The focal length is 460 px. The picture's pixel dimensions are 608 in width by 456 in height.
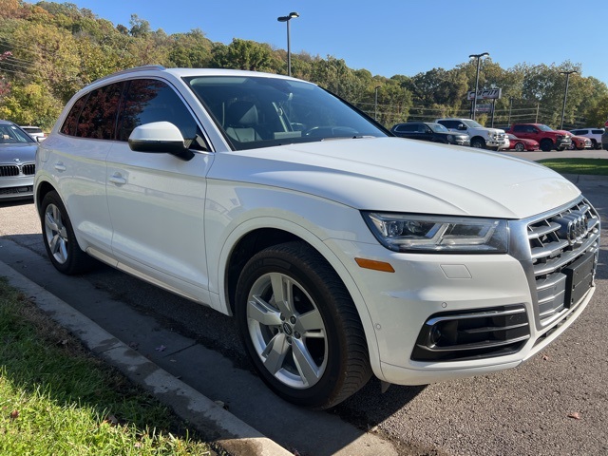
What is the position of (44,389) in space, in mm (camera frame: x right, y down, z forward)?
(-1350, 836, 2389)

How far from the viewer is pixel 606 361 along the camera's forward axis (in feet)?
9.51

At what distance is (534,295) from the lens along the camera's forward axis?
78.0 inches

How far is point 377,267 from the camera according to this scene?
1.92 m

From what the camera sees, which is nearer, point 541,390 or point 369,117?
point 541,390

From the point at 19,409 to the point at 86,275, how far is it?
268cm

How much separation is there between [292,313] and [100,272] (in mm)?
3177

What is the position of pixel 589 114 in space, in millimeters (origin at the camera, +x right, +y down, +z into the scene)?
(37186, -14788, 59906)

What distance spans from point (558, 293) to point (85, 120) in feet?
13.1

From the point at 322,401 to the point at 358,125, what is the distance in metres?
2.14

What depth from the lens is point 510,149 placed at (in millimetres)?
29531

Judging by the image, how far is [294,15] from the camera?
2170cm

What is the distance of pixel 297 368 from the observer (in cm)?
243

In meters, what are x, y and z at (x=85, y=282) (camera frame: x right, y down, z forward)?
(-2.15, 0.54, 4.52)

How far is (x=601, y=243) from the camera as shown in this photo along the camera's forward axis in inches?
213

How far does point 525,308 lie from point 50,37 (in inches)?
2614

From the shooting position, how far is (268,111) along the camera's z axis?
10.4 feet

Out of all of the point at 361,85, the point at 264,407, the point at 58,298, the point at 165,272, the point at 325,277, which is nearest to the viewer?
the point at 325,277

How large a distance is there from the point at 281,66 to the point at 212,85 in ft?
205

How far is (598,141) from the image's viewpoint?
31.9 metres

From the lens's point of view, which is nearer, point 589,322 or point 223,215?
point 223,215

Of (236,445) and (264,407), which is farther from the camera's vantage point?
(264,407)

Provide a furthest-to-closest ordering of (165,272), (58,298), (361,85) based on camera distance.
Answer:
(361,85) → (58,298) → (165,272)
